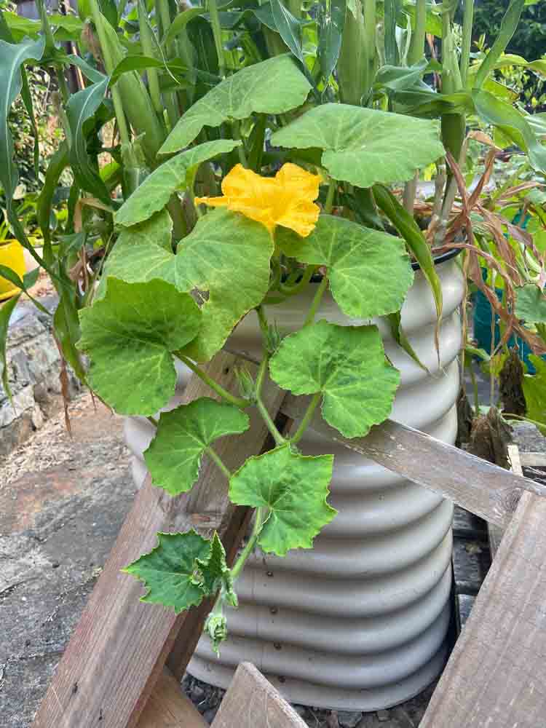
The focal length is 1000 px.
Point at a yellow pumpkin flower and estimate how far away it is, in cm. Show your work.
Pixel: (271, 197)
Edge pixels: (196, 197), (317, 206)
Size in the image = √((317 − 196)² + (206 − 197)²) = 121 px
Actual size ≈ 16.8 cm
Distance = focal length × actual size / size in the image = 1000 × 16.8 / 121 = 138.8 cm
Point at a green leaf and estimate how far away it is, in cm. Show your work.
Pixel: (365, 143)
Edge pixels: (277, 131), (443, 153)
Size in the image = √((443 − 277)² + (153 − 131)²) = 167 px
Actual size ≈ 23.2 cm
Distance = focal length × actual size / size in the image = 1000 × 23.2 / 167 = 138.9 cm
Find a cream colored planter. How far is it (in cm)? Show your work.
Pixel: (362, 555)
Edge pixels: (314, 704), (420, 274)
Size in the image = √((420 − 314)² + (704 − 274)²) = 443 px
Actual size ≈ 83.6 cm
Distance = focal length × actual size / size in the image = 1000 × 83.6 / 443 = 188.7 cm
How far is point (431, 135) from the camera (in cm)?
137.5
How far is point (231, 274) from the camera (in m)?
1.376
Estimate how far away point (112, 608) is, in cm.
154.3
